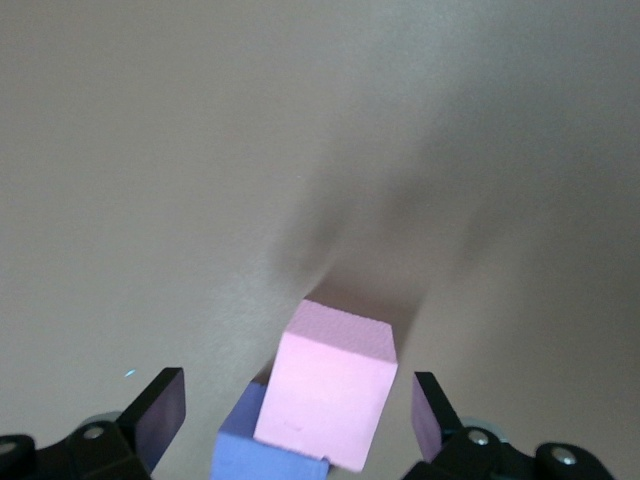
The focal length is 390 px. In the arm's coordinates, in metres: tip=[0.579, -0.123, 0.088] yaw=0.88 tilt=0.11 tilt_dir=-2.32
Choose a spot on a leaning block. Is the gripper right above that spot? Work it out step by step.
Leaning block: at (330, 395)
Going straight down, the gripper lands at: (309, 361)
Error right in the picture ≈ 0.011 m
Error up in the picture ≈ -0.018 m
Picture right, in the arm's axes = (cos(yaw), sin(yaw)) = (cos(0.88), sin(0.88)) = (0.637, 0.771)
Picture up, in the arm's axes = (-sin(yaw), cos(yaw)) = (-0.771, 0.637)
Move = error right × picture right + error up × picture up = 0.011 × (0.637, 0.771) + (-0.018) × (-0.771, 0.637) = (0.021, -0.003) m
Target = tip + move = (0.579, -0.123) + (0.021, -0.003) = (0.600, -0.126) m
Distance to move = √(0.021² + (-0.003)²) = 0.021 m
Lined up (within 0.02 m)? 0.021 ≥ 0.02, so no
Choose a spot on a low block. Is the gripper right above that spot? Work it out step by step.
Low block: at (255, 451)
Going straight down, the gripper lands at: (309, 361)
Error right in the picture ≈ -0.030 m
Error up in the picture ≈ -0.051 m
Picture right, in the arm's axes = (cos(yaw), sin(yaw)) = (cos(0.88), sin(0.88)) = (0.637, 0.771)
Picture up, in the arm's axes = (-sin(yaw), cos(yaw)) = (-0.771, 0.637)
Move = error right × picture right + error up × picture up = -0.030 × (0.637, 0.771) + (-0.051) × (-0.771, 0.637) = (0.020, -0.056) m
Target = tip + move = (0.579, -0.123) + (0.020, -0.056) = (0.599, -0.179) m
Distance to move = √(0.020² + (-0.056)²) = 0.059 m
Lined up (within 0.02 m)? 0.059 ≥ 0.02, so no
